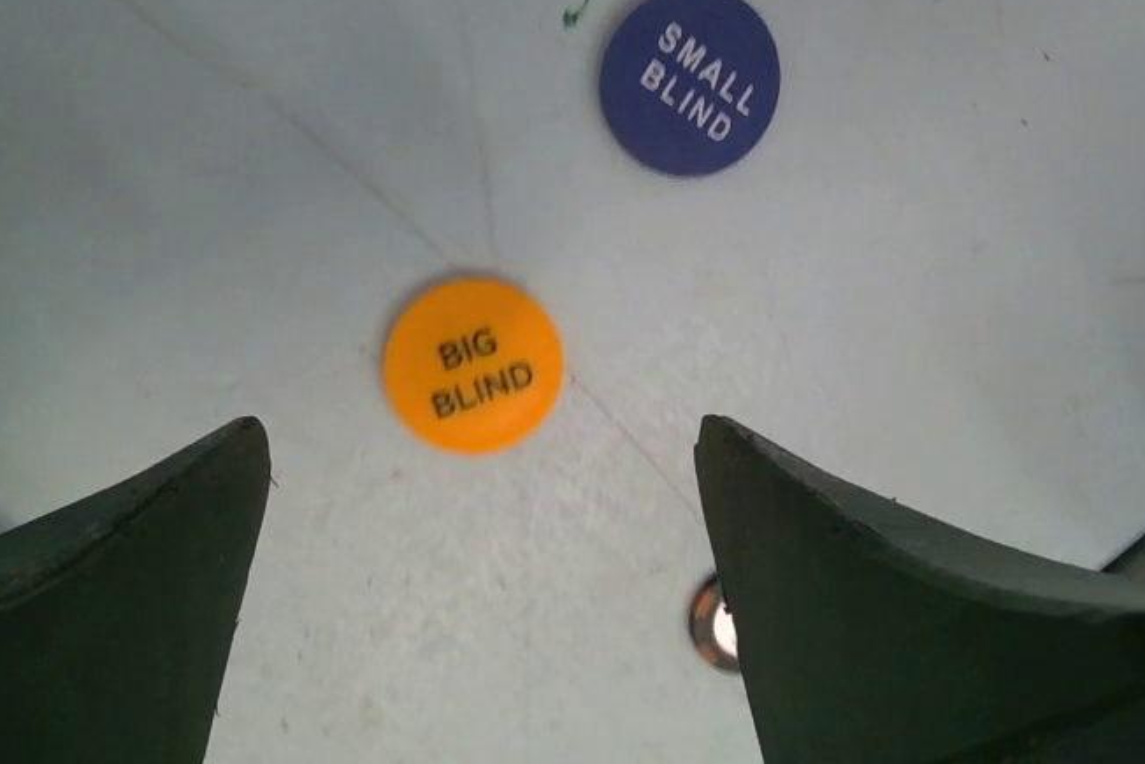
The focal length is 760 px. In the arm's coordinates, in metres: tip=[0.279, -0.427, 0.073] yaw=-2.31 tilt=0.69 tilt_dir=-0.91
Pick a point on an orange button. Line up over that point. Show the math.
Orange button: pixel (473, 364)
Spot straight below the gripper: (453, 369)
Error right in the picture ≈ 0.005 m
Error up in the picture ≈ 0.002 m
Picture right, in the arm's axes = (cos(yaw), sin(yaw)) = (cos(-2.31), sin(-2.31)) = (-0.674, -0.739)
Picture up, in the arm's axes = (-sin(yaw), cos(yaw)) = (0.739, -0.674)
Move = error right × picture right + error up × picture up = 0.005 × (-0.674, -0.739) + 0.002 × (0.739, -0.674) = (-0.002, -0.005) m
New position = tip + move = (0.279, -0.427) + (-0.002, -0.005) = (0.277, -0.432) m
Distance to move = √((-0.002)² + (-0.005)²) = 0.005 m
Lined up before moving (within 0.02 m)? 0.005 < 0.02, so yes
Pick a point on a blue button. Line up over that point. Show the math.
Blue button: pixel (691, 79)
Spot straight below the gripper: (453, 369)
Error right in the picture ≈ 0.062 m
Error up in the picture ≈ 0.076 m
Picture right, in the arm's axes = (cos(yaw), sin(yaw)) = (cos(-2.31), sin(-2.31)) = (-0.674, -0.739)
Picture up, in the arm's axes = (-sin(yaw), cos(yaw)) = (0.739, -0.674)
Move = error right × picture right + error up × picture up = 0.062 × (-0.674, -0.739) + 0.076 × (0.739, -0.674) = (0.014, -0.097) m
New position = tip + move = (0.279, -0.427) + (0.014, -0.097) = (0.293, -0.524) m
Distance to move = √(0.014² + (-0.097)²) = 0.098 m
Lined up before moving (within 0.02 m)? 0.098 ≥ 0.02, so no
